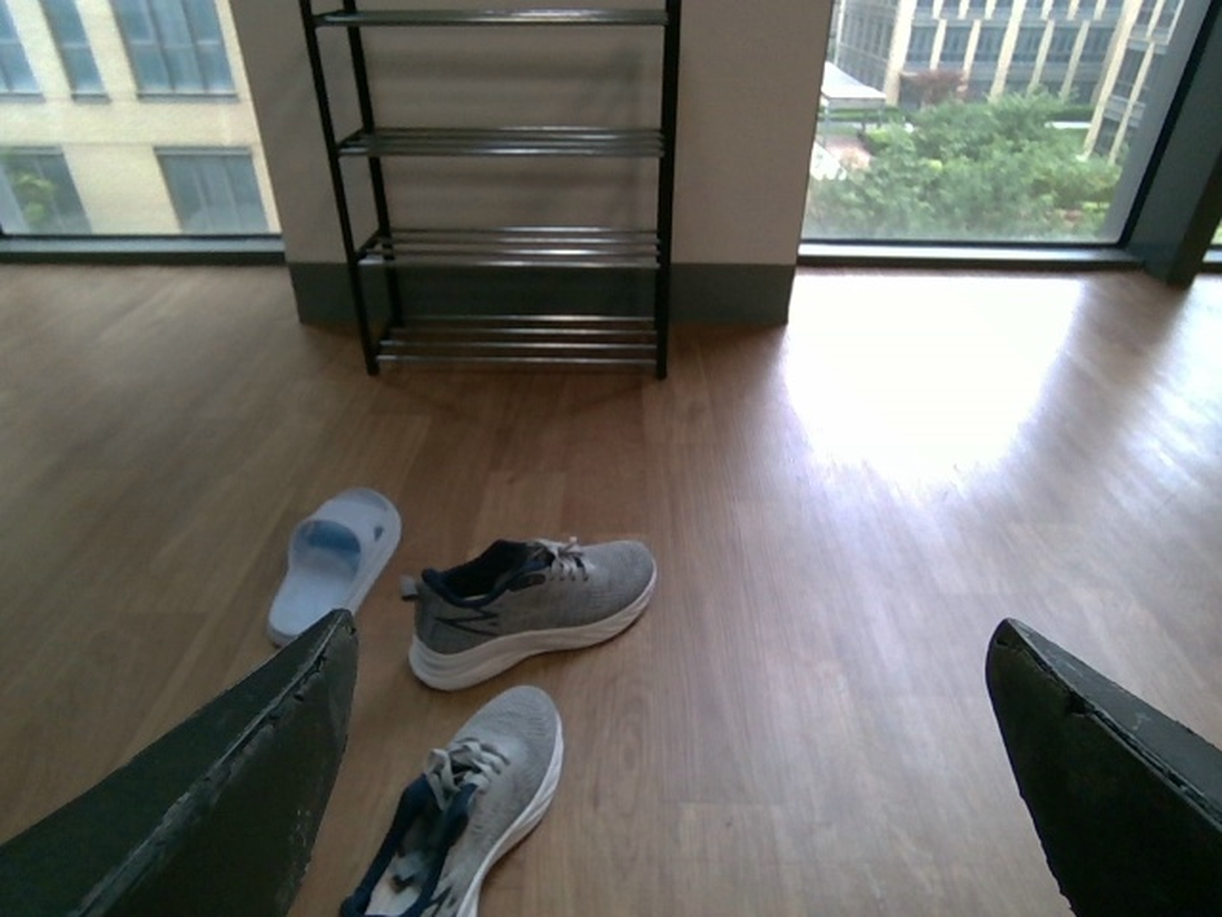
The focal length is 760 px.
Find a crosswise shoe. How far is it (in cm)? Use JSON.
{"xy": [524, 600], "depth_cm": 68.9}
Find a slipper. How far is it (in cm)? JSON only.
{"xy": [346, 543], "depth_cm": 79.8}
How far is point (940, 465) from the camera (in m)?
1.005
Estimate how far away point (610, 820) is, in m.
0.597
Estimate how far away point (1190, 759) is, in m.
0.072
